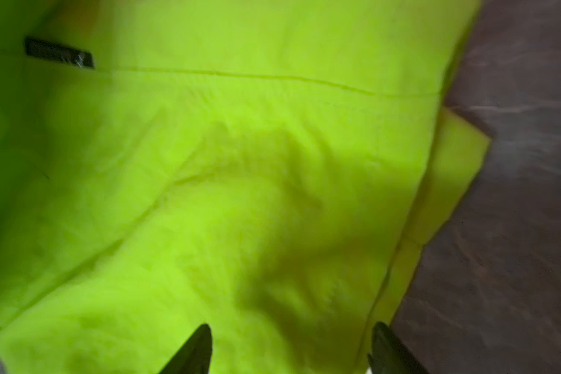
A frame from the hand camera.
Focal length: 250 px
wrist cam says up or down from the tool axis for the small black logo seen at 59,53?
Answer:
Up
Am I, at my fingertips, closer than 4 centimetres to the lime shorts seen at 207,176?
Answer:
No
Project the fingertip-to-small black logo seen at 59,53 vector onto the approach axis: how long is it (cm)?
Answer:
11.3 centimetres
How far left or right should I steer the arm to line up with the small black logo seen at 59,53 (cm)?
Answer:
13.9 centimetres left
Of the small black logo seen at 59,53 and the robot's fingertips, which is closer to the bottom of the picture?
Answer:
The robot's fingertips
